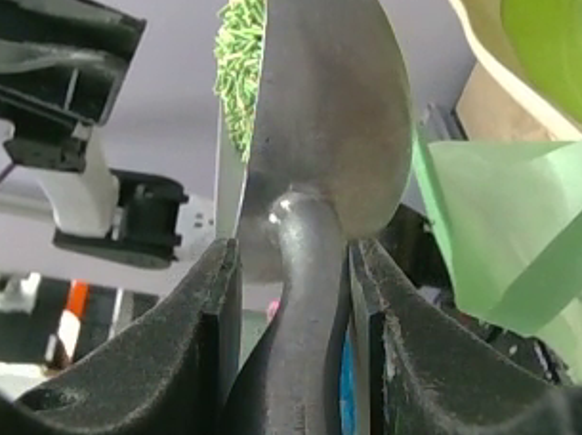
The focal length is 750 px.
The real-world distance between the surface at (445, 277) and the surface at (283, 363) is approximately 0.739 m.
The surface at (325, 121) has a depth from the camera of 0.154 m.
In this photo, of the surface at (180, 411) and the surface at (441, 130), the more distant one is the surface at (441, 130).
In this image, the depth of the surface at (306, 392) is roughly 0.106 m.
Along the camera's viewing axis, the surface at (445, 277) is 0.827 m out.
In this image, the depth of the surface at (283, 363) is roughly 0.110 m.
